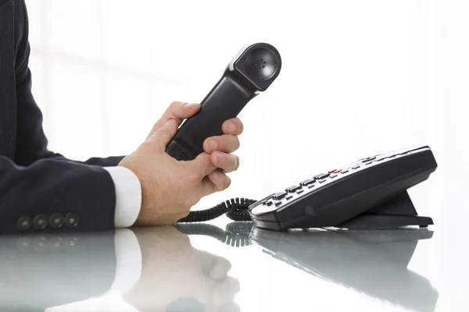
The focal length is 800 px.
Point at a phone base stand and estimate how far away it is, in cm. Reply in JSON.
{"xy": [389, 215], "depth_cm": 86.7}
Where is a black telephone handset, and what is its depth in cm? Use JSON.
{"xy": [227, 97], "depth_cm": 95.0}
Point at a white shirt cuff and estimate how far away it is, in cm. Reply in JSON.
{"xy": [126, 196], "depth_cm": 88.2}
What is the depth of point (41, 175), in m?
0.84
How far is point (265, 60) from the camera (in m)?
0.93
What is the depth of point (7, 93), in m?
0.94
